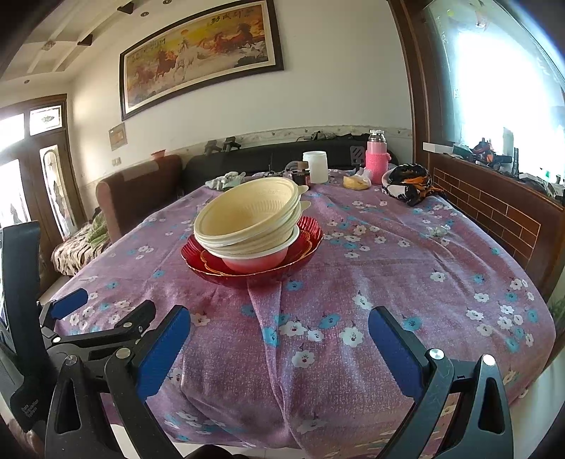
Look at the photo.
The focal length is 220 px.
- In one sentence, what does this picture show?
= It shows a robot's black and blue grippers in front of a table with a flowered cloth, holding stacked bowls and other household items.
- the depth at the pink bottle located at 377,155 in centimetres? Number only.
= 62.2
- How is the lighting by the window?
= Very bright and overexposed
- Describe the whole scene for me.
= A round table with a purple floral tablecloth stands in a room, with a stack of cream bowls in a red dish and several other items on it. Black and blue robot parts reach in from the lower edges of the picture. Behind the table are a brown and black sofa, a large framed picture of horses on the wall, a door on the left and a bright window on the right.
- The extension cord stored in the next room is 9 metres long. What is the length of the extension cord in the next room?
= 9 metres
